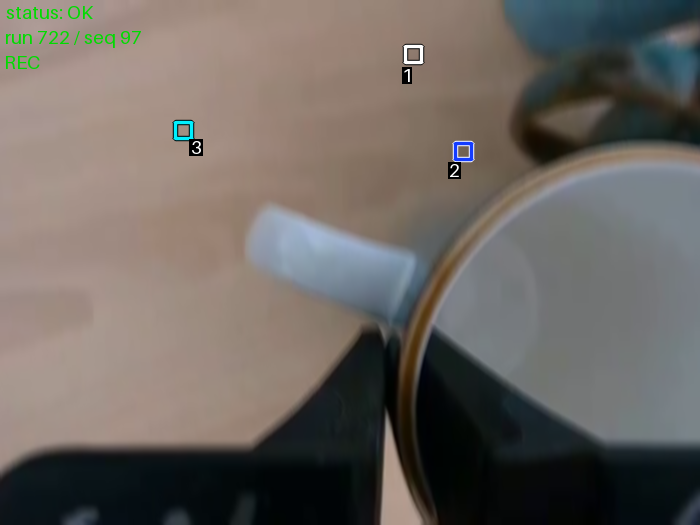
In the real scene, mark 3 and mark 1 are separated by 0.104 m, point to point.
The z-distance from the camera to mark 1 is 0.209 m.
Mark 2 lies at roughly 0.216 m from the camera.
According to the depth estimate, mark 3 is 0.192 m from the camera.
